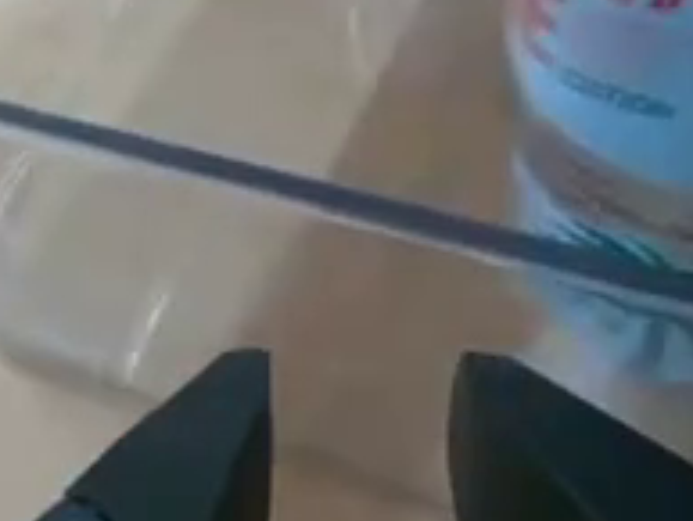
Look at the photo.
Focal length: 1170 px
(1) How far from the camera would you say the spot at (468, 181) is? [cm] Just the number.
Solution: 19.7
(2) Going by depth from the camera, is the spot at (443, 332) the nearer one relative to the spot at (669, 260)?
Solution: nope
(3) Distance between the spot at (443, 332) and the spot at (245, 59) please
[cm] Just the number.
Solution: 7.1
